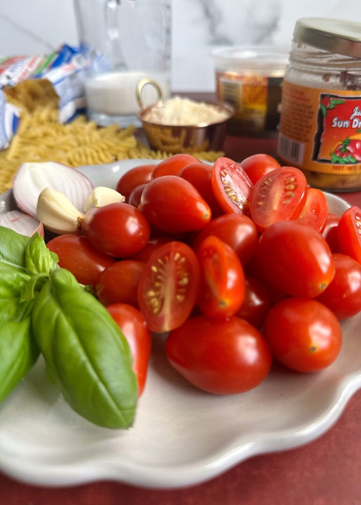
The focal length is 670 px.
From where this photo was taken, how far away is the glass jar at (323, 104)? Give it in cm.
Around 40.0 centimeters.
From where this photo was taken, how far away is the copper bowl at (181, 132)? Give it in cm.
Around 46.0 centimeters.
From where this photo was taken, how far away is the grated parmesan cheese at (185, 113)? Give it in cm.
Around 48.5 centimeters.
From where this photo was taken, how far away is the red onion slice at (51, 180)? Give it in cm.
Around 37.6 centimeters.
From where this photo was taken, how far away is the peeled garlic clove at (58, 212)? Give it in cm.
Around 33.2 centimeters.
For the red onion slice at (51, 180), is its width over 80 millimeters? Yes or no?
No.
